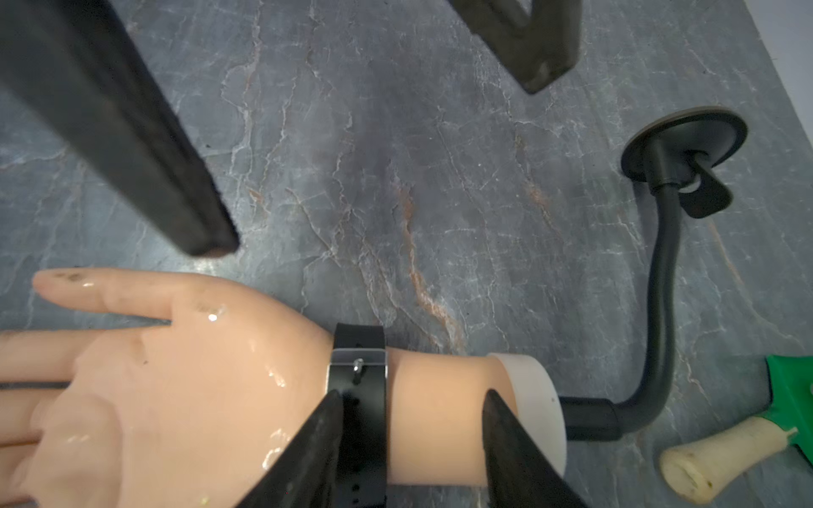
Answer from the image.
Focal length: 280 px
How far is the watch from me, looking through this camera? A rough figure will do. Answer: Close to 95 mm.
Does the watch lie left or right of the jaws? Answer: Should be left.
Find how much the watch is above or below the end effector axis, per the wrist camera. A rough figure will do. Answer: About 10 mm up.
